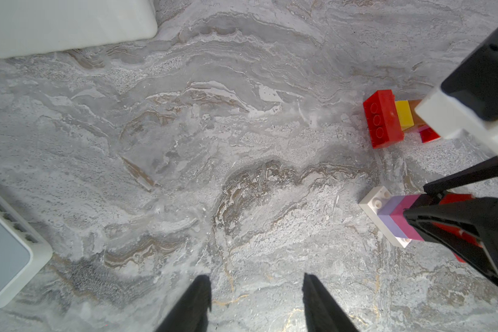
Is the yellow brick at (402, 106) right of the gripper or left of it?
right
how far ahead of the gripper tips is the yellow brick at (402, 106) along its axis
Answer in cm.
approx. 20.0 centimeters
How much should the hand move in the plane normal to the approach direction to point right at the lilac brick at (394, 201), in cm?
right: 16.0 centimeters and down: 4.8 centimeters
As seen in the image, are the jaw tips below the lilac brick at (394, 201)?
yes
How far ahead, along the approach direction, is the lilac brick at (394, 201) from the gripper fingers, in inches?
approx. 5.3 inches
